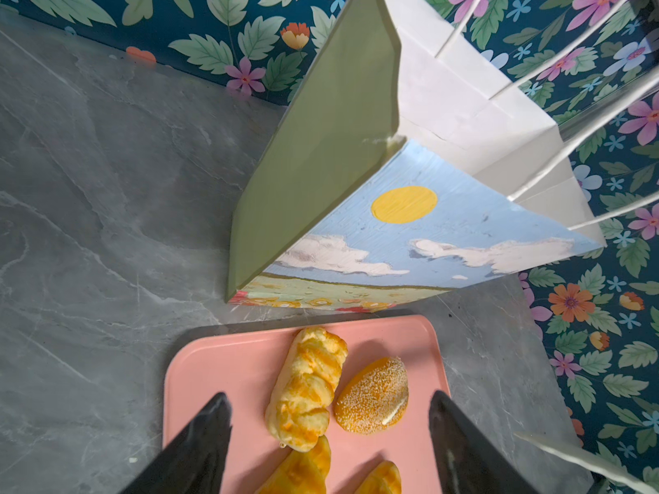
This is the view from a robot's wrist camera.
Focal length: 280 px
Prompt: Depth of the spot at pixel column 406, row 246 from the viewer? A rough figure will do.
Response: 16cm

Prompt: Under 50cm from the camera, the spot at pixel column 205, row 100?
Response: yes

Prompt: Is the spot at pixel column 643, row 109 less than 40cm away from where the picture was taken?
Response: no

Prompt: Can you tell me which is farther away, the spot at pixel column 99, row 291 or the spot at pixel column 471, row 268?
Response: the spot at pixel column 99, row 291

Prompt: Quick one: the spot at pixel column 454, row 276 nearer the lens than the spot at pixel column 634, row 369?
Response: yes

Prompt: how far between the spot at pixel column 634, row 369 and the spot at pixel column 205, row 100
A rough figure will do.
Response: 95cm

